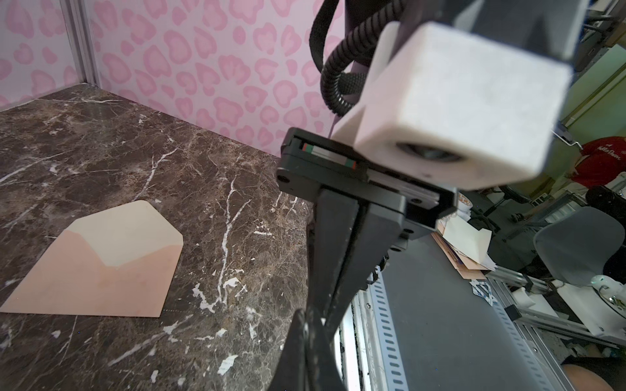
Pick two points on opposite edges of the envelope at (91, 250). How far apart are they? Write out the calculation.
True size ≈ 15.3 cm
Endpoints: (90, 315), (93, 213)
Apparent size = √((93 - 90)² + (315 - 213)²) = 102 px
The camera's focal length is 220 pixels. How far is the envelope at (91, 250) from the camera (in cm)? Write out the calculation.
Depth = focal length · true size / apparent size = 220 · 15.3 / 102 = 33.0 cm
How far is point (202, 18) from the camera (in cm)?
54.4
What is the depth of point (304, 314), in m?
0.088
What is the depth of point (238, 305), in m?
0.347
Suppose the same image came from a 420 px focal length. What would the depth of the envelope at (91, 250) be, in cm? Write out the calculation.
Depth = focal length · true size / apparent size = 420 · 15.3 / 102 = 63.0 cm
